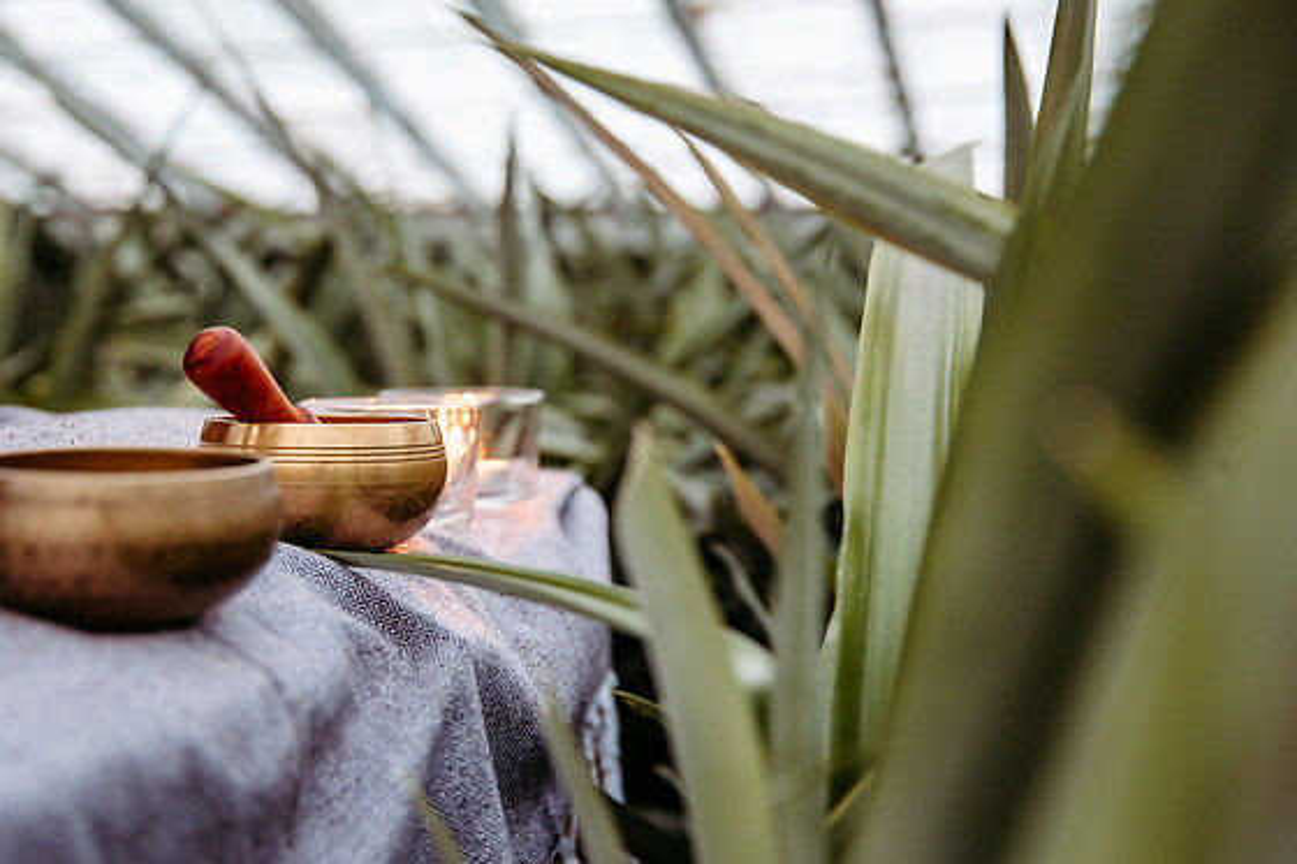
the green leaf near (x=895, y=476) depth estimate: 83.1cm
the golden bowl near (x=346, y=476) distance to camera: 91.6cm
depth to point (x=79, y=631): 72.8cm
